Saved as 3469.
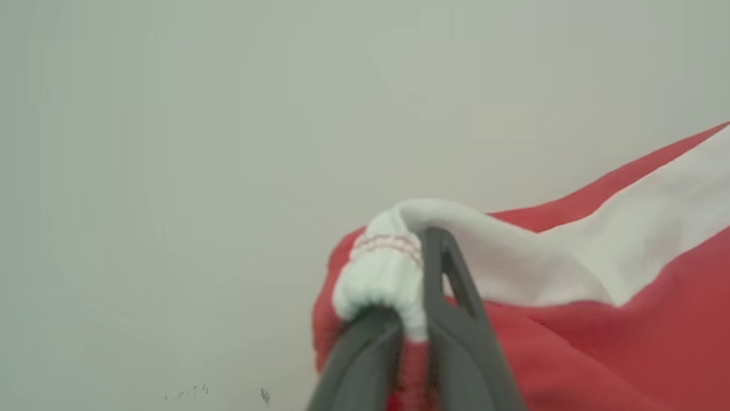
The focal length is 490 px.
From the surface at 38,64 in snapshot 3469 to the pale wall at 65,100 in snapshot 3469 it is 2.2 cm.
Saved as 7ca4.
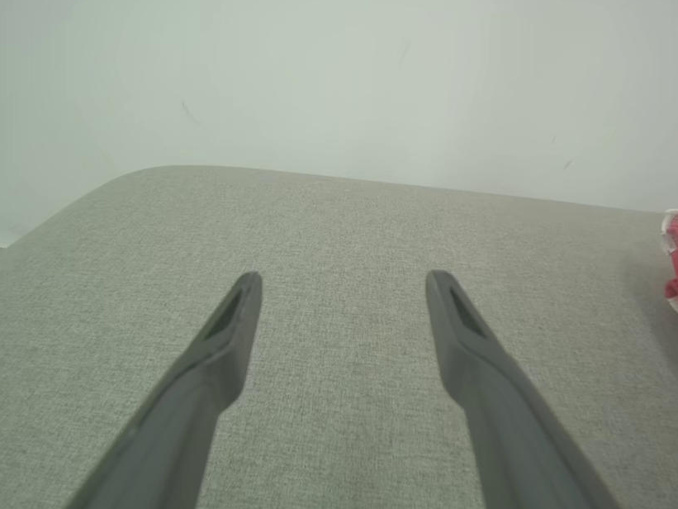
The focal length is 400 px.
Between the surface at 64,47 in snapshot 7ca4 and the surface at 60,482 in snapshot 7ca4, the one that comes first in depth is the surface at 60,482 in snapshot 7ca4.
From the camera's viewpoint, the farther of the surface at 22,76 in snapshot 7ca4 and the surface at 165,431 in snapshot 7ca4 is the surface at 22,76 in snapshot 7ca4.
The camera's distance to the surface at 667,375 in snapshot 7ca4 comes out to 22.8 cm.
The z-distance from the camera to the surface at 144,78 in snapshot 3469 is 28.0 cm.
